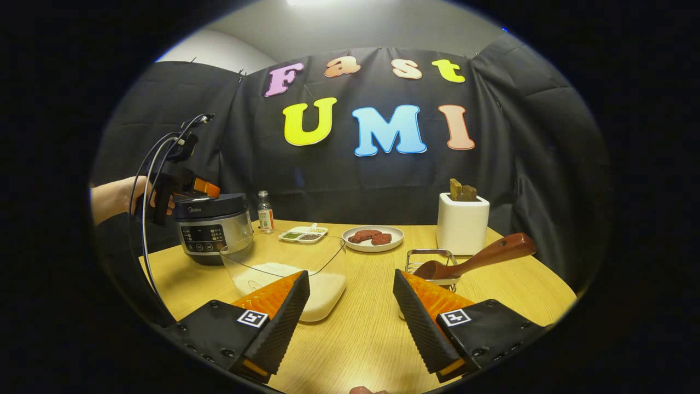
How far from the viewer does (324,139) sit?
81.8cm

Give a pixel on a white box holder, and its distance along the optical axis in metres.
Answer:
(462, 224), 0.361 metres

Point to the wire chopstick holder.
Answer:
(432,257)

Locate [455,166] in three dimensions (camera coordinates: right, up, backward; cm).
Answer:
(50.7, 19.1, -74.0)

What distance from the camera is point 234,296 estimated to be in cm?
24.7

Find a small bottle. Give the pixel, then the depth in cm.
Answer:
[265,213], 63.7 cm

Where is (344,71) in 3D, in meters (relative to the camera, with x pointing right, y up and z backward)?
(-0.048, 0.880, -0.773)

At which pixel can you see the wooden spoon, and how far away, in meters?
(476, 258), 0.156 meters

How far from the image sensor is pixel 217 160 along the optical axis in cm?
89.2

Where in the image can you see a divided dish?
(302, 235)

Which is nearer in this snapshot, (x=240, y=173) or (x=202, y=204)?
(x=202, y=204)

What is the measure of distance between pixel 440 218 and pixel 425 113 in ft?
2.076

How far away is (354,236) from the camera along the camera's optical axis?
58.7 centimetres

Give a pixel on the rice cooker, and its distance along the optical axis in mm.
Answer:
(212, 227), 342 mm

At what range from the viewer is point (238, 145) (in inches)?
34.18

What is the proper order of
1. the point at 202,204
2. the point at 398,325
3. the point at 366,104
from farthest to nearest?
the point at 366,104 > the point at 202,204 > the point at 398,325

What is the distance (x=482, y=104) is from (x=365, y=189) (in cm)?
92.3

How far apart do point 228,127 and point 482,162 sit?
1.574 m

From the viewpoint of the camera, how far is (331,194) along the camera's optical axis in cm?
84.3

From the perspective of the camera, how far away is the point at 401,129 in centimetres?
76.5

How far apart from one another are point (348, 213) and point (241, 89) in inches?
51.68

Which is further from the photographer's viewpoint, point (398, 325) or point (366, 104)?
point (366, 104)

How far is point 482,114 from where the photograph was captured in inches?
26.23
